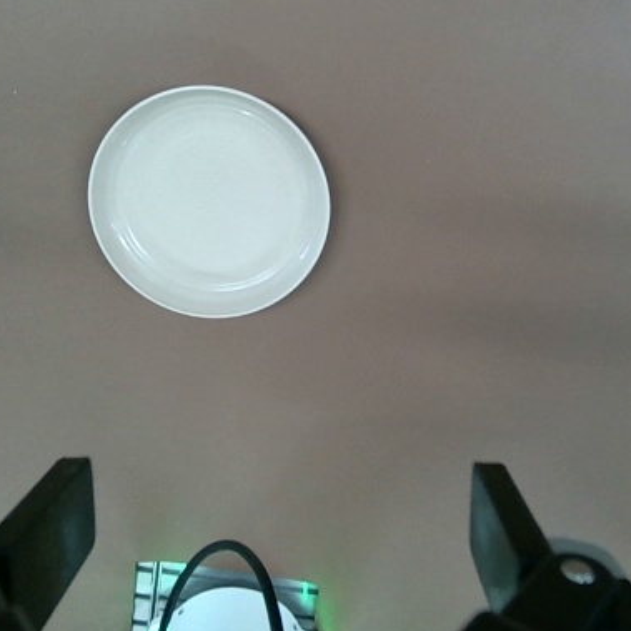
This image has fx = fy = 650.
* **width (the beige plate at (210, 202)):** 20 cm.
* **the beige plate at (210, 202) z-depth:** 55 cm.
